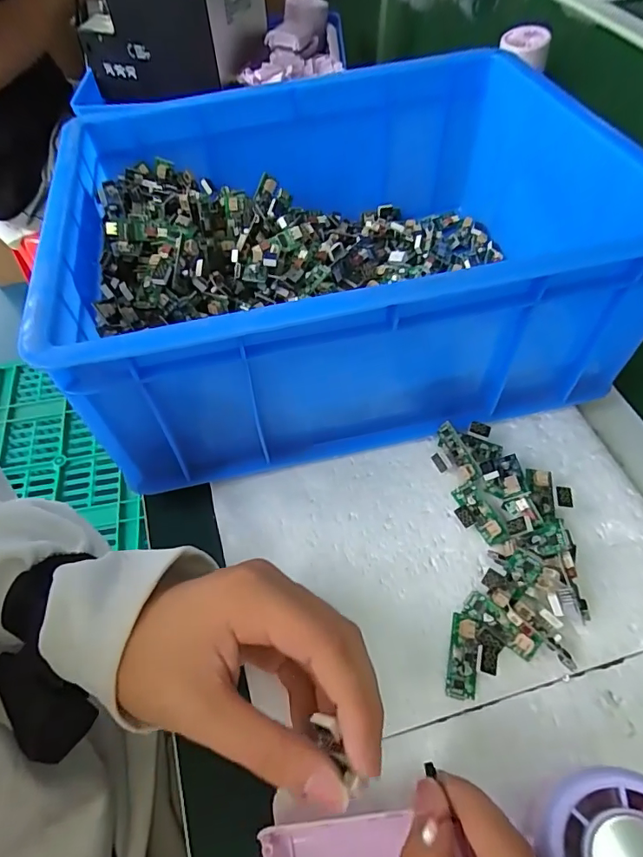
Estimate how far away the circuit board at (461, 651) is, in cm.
24.5
